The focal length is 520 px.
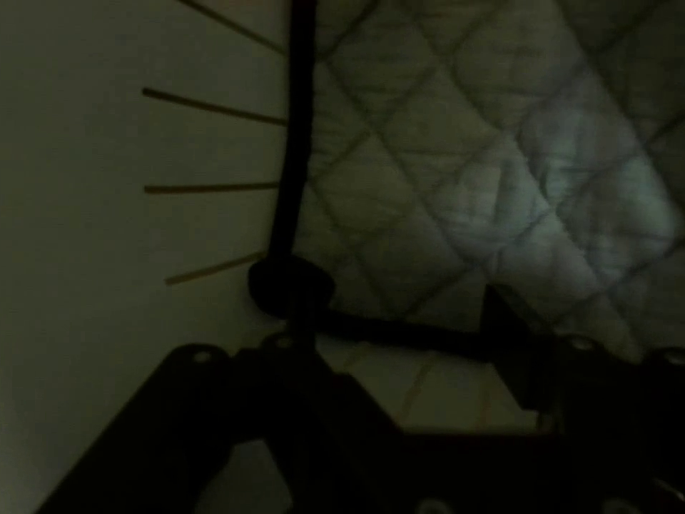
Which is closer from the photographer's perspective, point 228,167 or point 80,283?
point 80,283

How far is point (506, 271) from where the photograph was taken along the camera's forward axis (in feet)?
0.59

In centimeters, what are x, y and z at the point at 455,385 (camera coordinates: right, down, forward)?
(3.7, 4.3, 17.8)

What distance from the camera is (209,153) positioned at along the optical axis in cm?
15.6

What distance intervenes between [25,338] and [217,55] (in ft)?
0.31

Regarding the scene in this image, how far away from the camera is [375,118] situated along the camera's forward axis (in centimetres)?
18.4

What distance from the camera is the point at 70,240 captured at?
0.380ft

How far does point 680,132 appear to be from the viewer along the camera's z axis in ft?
0.53

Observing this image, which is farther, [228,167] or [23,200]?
[228,167]

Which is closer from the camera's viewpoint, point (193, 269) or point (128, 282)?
point (128, 282)

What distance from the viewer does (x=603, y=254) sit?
6.79 inches

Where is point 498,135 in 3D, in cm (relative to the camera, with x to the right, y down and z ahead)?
(5.0, -3.9, 17.5)

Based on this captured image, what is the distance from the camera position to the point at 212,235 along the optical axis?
16.2 centimetres

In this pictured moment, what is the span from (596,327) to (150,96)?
15.1 cm

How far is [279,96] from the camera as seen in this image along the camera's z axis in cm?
17.9

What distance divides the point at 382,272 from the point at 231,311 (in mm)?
55

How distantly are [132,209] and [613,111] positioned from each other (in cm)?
14.3

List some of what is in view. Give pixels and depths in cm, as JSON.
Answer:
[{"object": "white slotted bowl", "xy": [55, 171], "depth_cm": 11.0}]
